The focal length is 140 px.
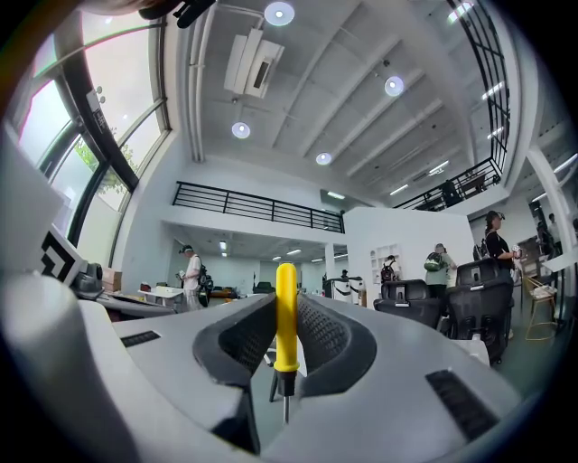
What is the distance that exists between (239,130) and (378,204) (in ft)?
25.476

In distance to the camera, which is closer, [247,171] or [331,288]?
[331,288]

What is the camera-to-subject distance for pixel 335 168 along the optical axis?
6.284m

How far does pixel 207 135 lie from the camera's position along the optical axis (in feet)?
13.727

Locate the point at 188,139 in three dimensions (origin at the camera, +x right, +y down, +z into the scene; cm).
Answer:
(-322.9, -282.9, 329.1)

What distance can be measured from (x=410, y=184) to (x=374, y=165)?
8.545ft

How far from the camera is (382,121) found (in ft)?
12.178

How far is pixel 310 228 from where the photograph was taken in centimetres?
465.0

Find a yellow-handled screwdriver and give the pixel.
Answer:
(286, 317)

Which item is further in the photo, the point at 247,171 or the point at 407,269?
the point at 247,171

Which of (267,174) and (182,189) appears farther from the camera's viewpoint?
(267,174)

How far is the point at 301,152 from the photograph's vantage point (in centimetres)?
544.0

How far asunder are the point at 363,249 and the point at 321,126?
15.083 feet

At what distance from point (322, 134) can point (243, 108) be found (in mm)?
3077

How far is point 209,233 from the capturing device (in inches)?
186.90

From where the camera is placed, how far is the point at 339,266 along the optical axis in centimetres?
773.2

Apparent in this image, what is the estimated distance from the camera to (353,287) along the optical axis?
374.8 cm

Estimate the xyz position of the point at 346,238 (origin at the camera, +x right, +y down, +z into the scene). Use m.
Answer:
(2.227, 0.385, 5.119)
